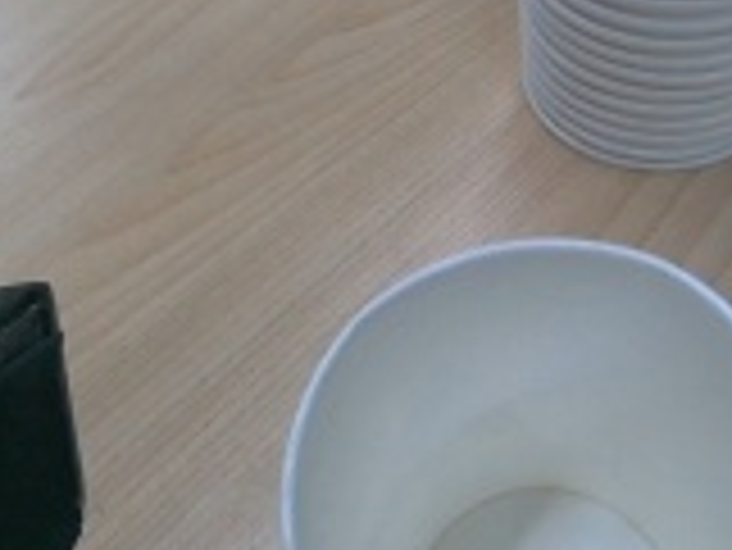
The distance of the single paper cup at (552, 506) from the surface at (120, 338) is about 11.1 cm.
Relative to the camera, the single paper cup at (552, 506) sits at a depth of 20.6 cm.
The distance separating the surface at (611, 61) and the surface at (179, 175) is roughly 11.7 cm.
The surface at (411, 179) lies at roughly 26.1 cm from the camera.
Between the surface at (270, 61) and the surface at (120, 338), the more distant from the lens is the surface at (270, 61).
